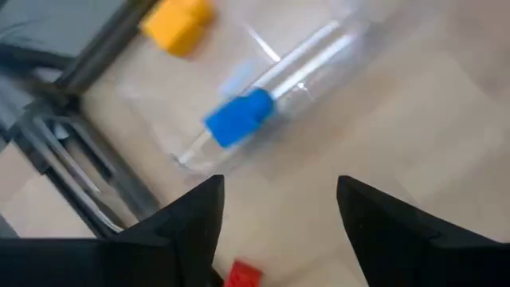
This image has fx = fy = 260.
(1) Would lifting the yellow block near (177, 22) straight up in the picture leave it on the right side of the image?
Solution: no
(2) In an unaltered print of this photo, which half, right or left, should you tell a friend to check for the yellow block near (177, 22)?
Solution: left
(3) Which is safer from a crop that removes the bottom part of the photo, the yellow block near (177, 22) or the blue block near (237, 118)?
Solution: the yellow block
